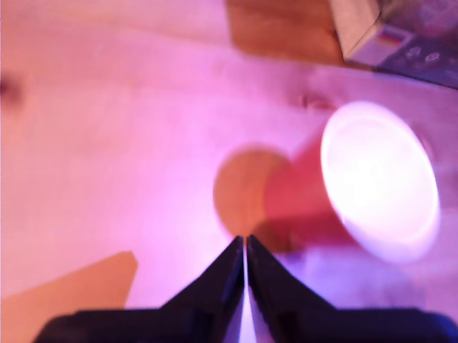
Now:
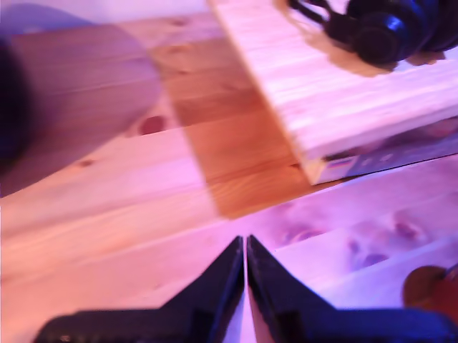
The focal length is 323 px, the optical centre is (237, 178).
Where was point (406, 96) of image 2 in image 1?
out of view
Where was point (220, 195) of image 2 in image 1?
[239, 22]
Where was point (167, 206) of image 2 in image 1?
[172, 3]
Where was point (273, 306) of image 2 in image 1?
on the gripper
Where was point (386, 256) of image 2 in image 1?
hidden
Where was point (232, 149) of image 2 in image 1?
out of view
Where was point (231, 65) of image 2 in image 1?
out of view
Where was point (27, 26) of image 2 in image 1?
out of view
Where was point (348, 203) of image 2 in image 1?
[372, 94]
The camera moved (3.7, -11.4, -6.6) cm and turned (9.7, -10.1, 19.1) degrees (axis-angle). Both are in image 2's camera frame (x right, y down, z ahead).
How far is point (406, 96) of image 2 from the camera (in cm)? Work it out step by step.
In image 1: out of view, so can't triangulate
Depth: about 28.6 cm
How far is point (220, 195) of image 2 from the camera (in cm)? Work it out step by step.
In image 1: (239, 22)
Lens distortion: small
With the camera's turn undone = (239, 22) rotated by (-9.7, 10.1, -19.1) degrees = (254, 82)
Disparity in y = 82 - 195 = -113 px
Pixels from centre = 82 - 178 = -96 px
Depth = (focal length * move down - pixels from centre * move ahead) / disparity = (323 * (-11.4) - (-96) * (-6.6)) / (-113) = (-3682.2 - 633.6) / (-113) = -4315.8 / (-113) = 38.2 cm
